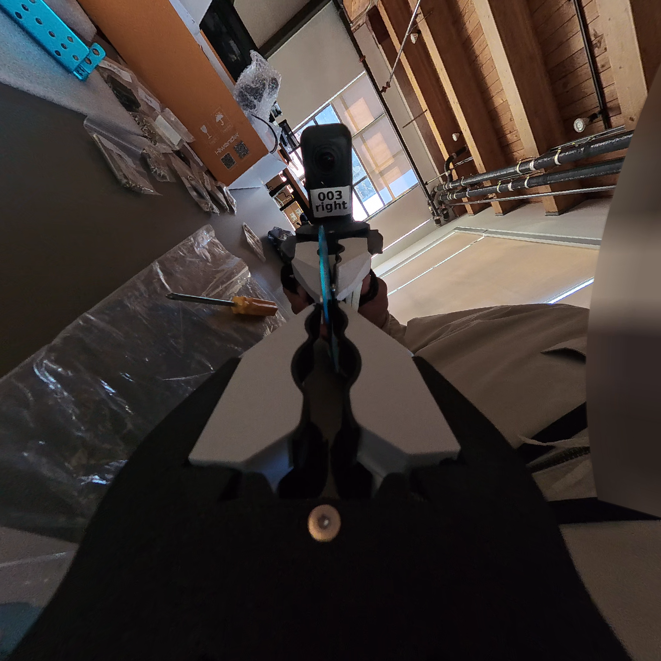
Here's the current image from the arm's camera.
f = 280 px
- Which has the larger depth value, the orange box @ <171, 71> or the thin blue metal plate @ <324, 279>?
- the orange box
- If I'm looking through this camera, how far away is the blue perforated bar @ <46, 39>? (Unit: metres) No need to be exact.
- 0.20 m
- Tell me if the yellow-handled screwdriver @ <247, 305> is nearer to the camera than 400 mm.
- yes
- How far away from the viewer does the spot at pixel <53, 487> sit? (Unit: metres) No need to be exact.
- 0.09 m
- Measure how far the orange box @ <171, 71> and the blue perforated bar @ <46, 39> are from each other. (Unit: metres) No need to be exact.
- 0.18 m
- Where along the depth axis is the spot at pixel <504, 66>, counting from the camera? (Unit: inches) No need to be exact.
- 115 in
